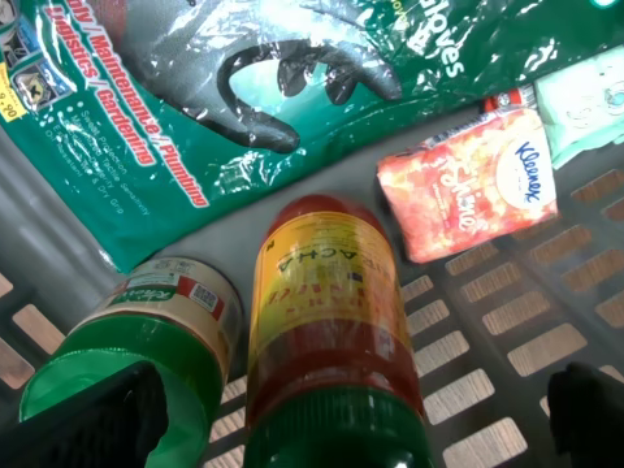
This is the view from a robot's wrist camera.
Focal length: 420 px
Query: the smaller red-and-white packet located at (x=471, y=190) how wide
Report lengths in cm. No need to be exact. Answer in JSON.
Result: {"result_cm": 5}
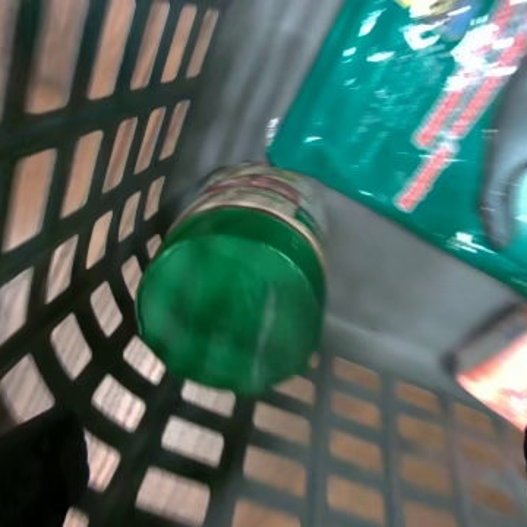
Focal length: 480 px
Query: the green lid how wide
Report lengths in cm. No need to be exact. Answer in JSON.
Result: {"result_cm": 6}
